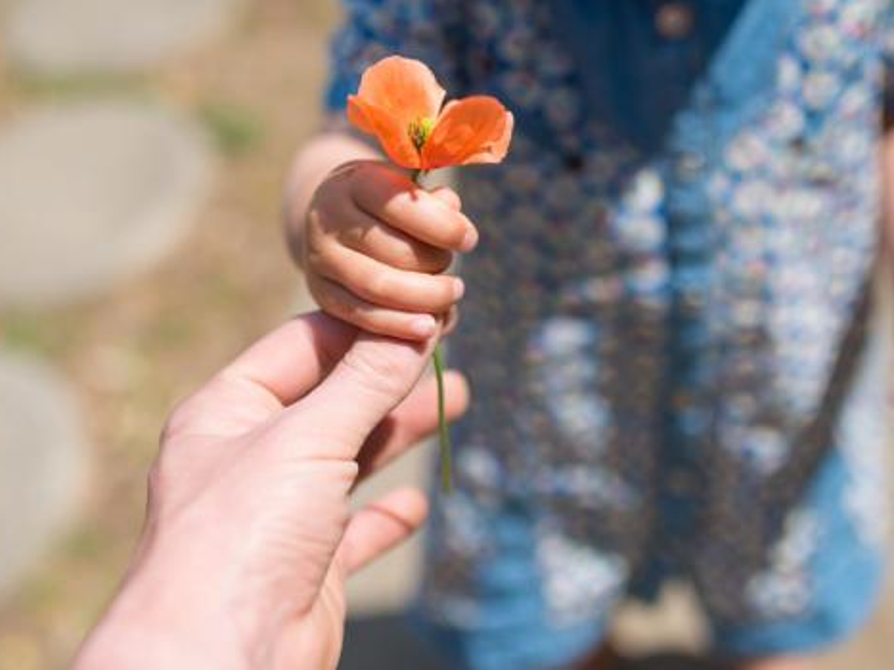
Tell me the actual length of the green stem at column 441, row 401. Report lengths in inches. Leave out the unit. 4.6
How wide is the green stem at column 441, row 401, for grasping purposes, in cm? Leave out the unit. 0.2
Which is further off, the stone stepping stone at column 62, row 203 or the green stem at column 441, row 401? stone stepping stone
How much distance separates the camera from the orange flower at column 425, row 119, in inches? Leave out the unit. 21.2
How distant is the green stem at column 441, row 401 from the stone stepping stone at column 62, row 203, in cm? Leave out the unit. 94.7
